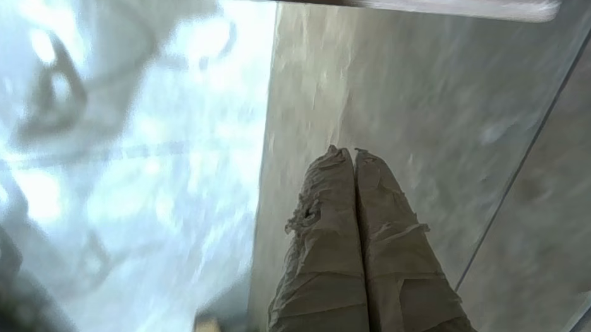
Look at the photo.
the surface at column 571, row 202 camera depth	23.7 cm
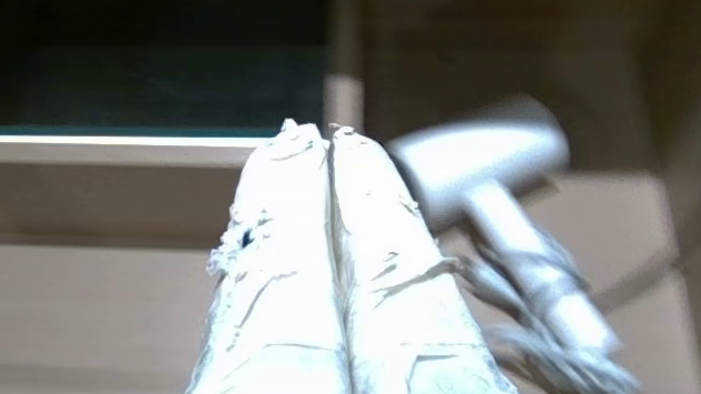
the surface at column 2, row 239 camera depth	54.5 cm
